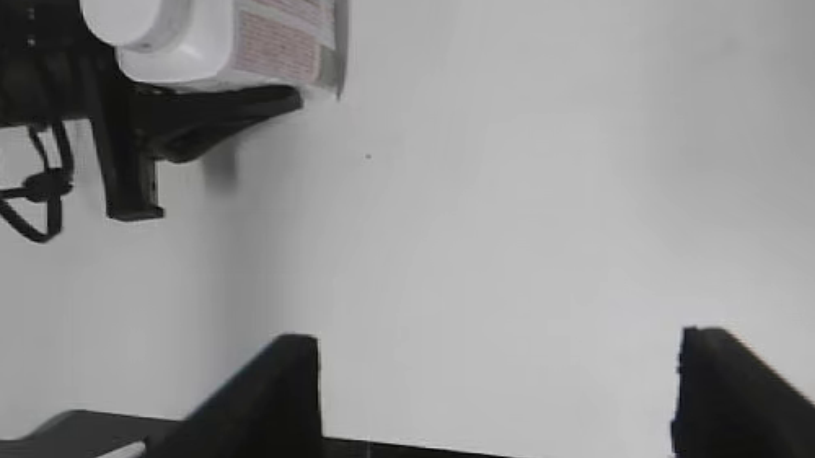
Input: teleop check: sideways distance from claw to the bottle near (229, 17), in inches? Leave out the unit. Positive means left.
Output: 4.1
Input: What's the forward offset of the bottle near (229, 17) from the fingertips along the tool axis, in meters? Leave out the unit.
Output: 0.230
